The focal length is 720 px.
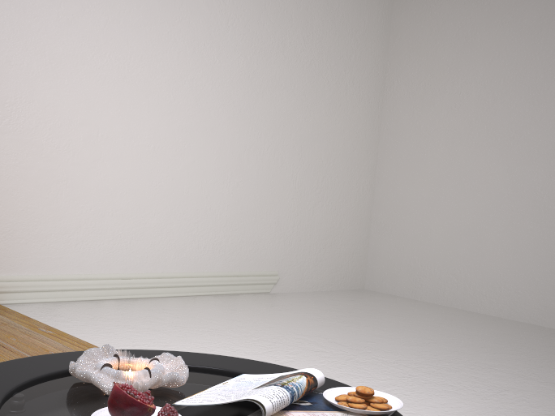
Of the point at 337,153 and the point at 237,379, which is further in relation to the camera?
the point at 337,153

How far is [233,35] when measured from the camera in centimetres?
565

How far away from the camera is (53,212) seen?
15.4 feet

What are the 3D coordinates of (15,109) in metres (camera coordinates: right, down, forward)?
(-1.64, -0.61, 4.47)

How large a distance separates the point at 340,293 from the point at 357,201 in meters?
0.93

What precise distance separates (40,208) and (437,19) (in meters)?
4.01

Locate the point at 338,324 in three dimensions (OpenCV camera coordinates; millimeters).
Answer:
(424, 811, 4983)

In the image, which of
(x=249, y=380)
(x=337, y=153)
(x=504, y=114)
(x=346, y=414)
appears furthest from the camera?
(x=337, y=153)

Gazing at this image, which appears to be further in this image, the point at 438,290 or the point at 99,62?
the point at 438,290

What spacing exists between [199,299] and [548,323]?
278 centimetres

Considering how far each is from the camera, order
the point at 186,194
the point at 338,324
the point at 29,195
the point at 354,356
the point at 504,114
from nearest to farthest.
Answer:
the point at 354,356, the point at 29,195, the point at 338,324, the point at 186,194, the point at 504,114

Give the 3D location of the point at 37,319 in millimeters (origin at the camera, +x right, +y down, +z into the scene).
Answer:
(-1417, 657, 4207)

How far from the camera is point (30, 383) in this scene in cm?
147

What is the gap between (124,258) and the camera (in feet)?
16.8

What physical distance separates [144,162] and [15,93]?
1059 millimetres

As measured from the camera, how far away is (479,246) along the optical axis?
6.23m

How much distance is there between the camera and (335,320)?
16.8 ft

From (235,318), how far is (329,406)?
3419 mm

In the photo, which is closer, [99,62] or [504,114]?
[99,62]

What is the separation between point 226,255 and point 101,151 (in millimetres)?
1422

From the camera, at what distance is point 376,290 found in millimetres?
6974

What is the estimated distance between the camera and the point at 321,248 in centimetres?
659

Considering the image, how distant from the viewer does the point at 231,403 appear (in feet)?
4.83
